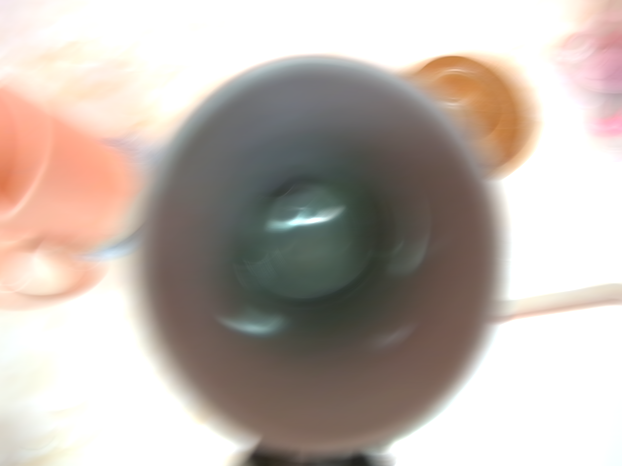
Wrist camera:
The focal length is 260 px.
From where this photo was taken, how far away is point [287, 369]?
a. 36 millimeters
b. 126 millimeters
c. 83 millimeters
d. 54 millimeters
c.
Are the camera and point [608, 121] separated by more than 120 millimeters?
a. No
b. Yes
b.
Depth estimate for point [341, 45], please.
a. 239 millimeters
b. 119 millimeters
a.
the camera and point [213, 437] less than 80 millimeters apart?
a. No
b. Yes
a.
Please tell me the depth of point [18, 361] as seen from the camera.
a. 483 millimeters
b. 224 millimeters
b.
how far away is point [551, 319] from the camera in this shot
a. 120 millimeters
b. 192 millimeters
b.
